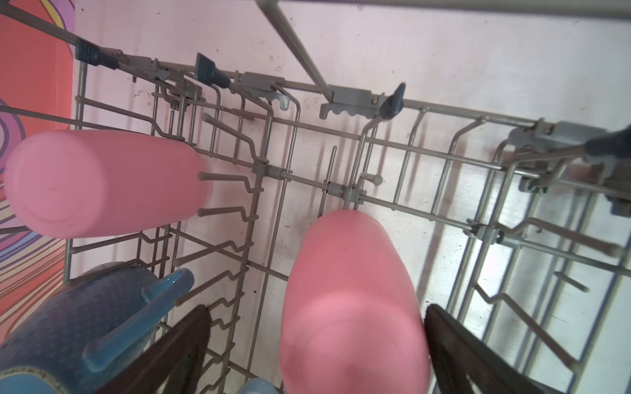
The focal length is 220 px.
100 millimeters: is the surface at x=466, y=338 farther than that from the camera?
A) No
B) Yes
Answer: A
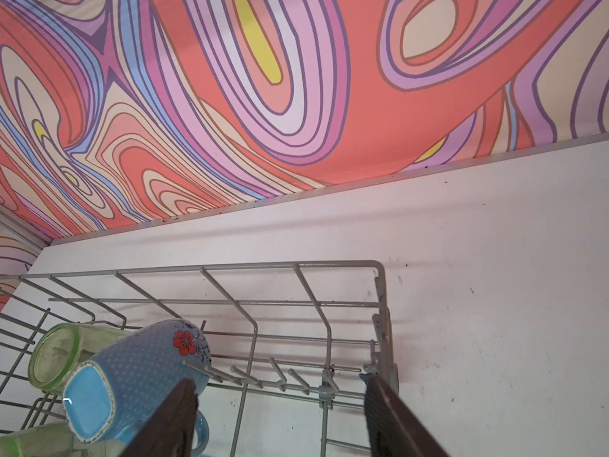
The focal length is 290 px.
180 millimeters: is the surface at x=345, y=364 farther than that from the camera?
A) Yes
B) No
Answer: A
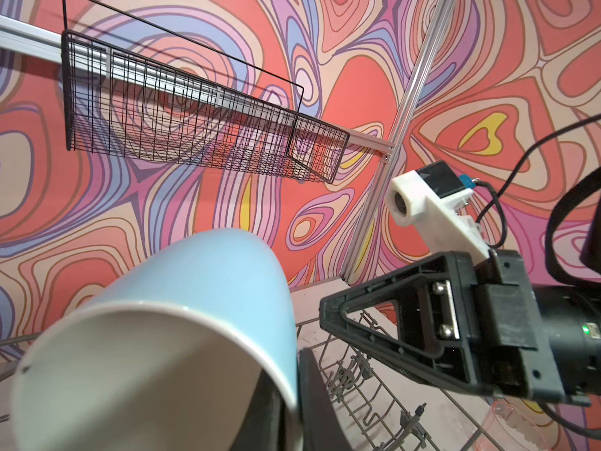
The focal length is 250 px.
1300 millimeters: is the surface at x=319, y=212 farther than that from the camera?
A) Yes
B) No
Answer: B
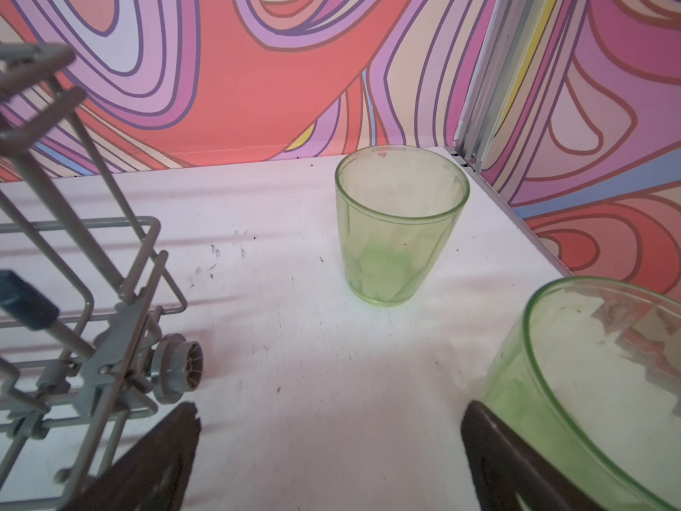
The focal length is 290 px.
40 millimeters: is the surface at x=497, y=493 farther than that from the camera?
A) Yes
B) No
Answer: A
